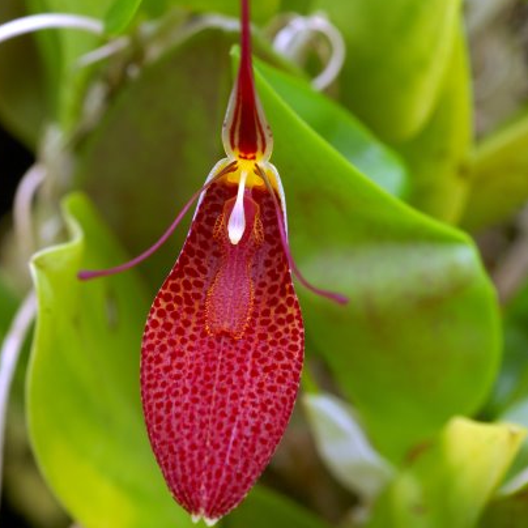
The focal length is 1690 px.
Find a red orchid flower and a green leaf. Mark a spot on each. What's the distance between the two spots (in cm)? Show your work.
Red orchid flower: pixel (224, 316), depth ≈ 8.3 cm
Green leaf: pixel (332, 239), depth ≈ 9.4 cm
Difference across the image ≈ 0.7 cm
Depth difference = 9.4 − 8.3 = 1.1 cm
Straight-line distance = √(difference across the image² + depth difference²) = √(0.7² + 1.1²) = 1.3 cm
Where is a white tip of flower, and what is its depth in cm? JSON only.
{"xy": [238, 213], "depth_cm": 8.3}
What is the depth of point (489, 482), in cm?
9.5
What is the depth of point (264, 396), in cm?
8.2
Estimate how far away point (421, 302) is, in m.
0.095
